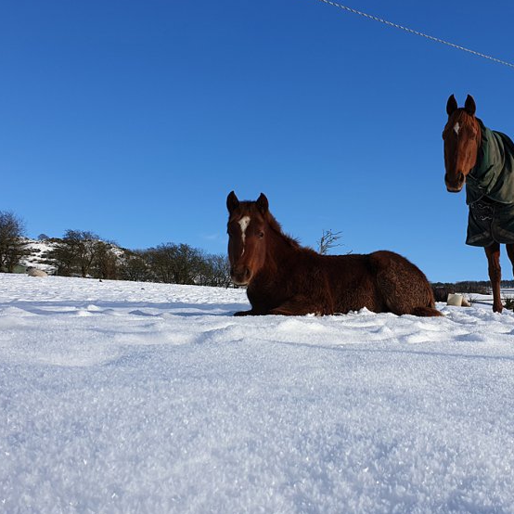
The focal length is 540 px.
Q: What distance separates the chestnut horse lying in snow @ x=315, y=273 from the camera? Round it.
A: 4.2 meters
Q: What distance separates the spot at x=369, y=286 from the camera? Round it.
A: 4.4 meters
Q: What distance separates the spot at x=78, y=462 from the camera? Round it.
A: 1.5 meters
